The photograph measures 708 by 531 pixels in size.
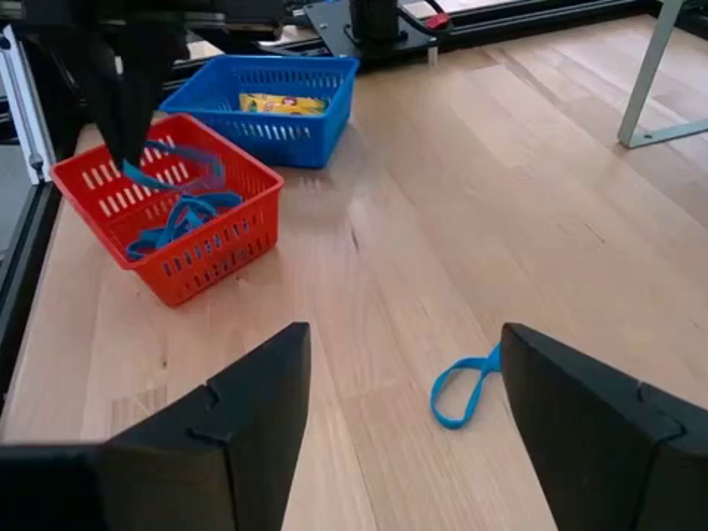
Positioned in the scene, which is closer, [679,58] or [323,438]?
[323,438]

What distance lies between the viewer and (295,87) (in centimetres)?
47.2

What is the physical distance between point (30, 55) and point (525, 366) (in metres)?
0.543

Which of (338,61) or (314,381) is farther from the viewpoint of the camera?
(338,61)

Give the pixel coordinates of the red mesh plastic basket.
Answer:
(216, 242)

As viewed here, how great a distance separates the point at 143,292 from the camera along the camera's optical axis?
0.335 metres

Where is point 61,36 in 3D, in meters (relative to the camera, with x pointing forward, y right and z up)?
(0.255, -0.155, 0.122)

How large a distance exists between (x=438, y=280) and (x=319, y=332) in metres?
0.086

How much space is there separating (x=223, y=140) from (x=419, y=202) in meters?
0.156

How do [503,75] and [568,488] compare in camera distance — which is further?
[503,75]

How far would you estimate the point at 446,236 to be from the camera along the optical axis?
34.6cm

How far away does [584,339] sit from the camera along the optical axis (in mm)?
274

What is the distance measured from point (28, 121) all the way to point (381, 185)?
1.087 feet

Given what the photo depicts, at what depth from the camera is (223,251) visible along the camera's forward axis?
1.043 feet

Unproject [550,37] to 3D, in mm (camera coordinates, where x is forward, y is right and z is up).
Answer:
(583, 245, 283)

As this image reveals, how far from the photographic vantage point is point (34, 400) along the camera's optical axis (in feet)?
0.925

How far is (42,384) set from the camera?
0.290 metres

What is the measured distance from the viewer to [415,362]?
0.274 metres
